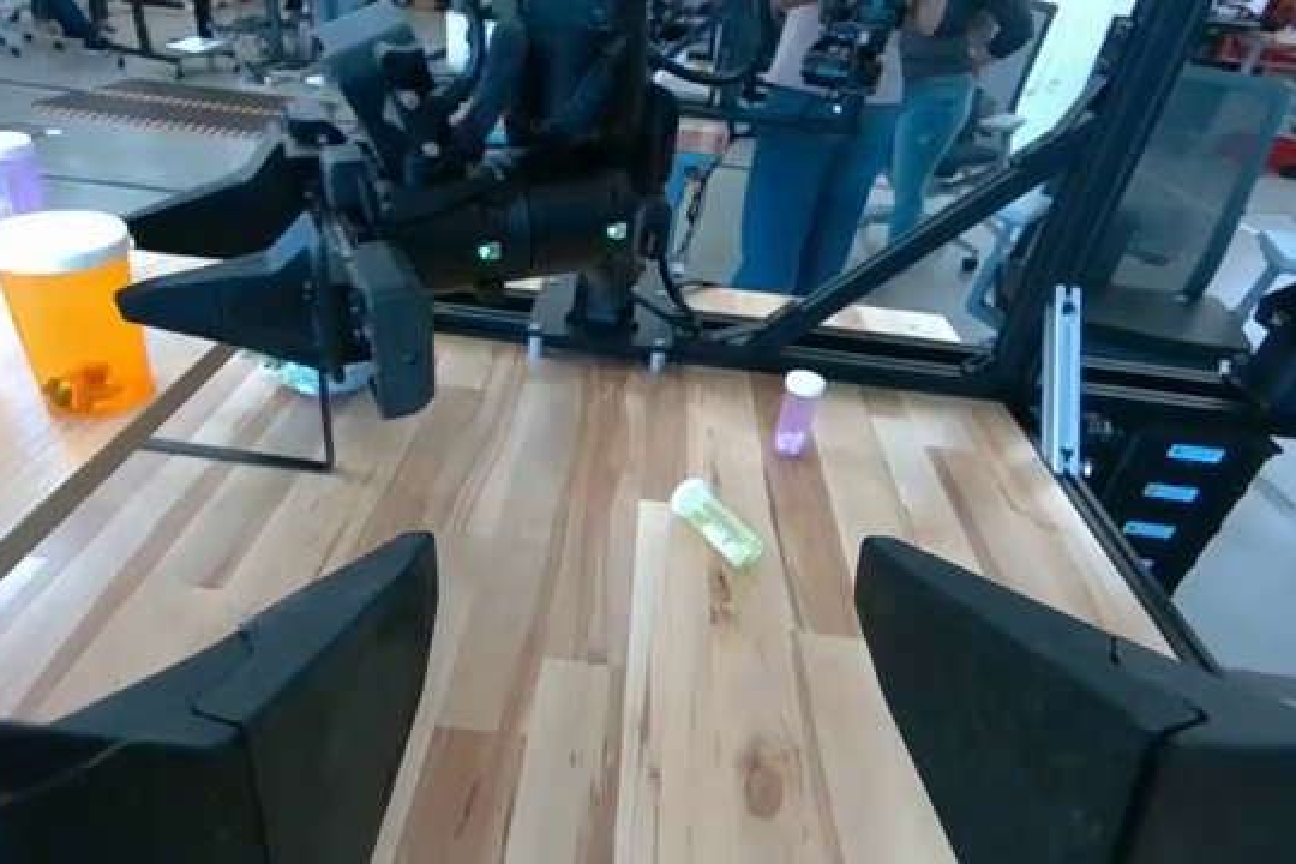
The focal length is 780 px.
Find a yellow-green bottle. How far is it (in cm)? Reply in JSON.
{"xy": [728, 536], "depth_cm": 48.3}
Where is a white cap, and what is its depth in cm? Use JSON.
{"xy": [56, 241], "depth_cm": 27.8}
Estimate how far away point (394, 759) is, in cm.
8.9
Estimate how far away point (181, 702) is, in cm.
6.0
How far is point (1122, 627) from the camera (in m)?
0.46
